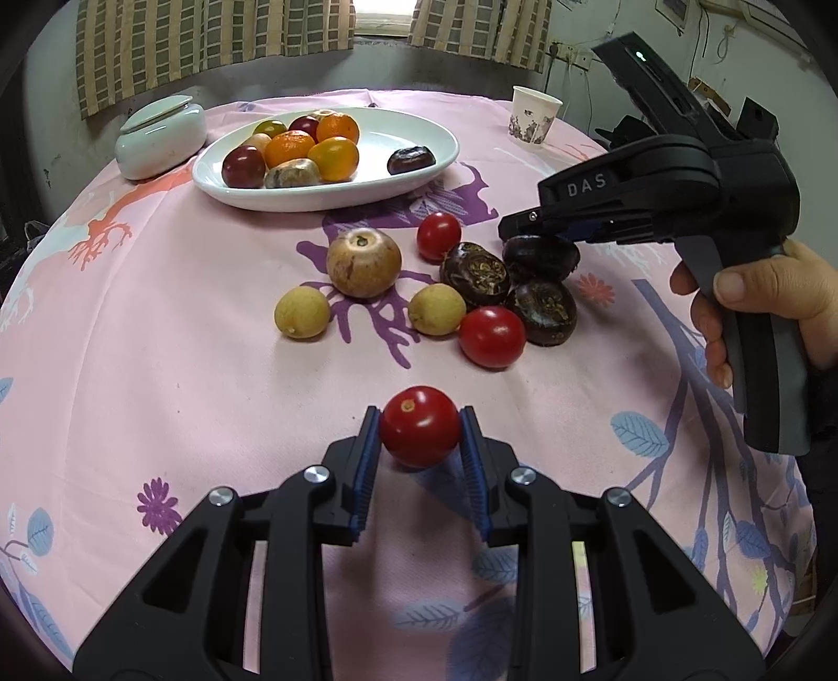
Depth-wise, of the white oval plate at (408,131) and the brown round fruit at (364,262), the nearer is the brown round fruit.
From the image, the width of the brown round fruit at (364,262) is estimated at 39 millimetres.
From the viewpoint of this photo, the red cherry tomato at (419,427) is 103 millimetres away.
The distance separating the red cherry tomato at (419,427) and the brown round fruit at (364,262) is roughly 89 millimetres.
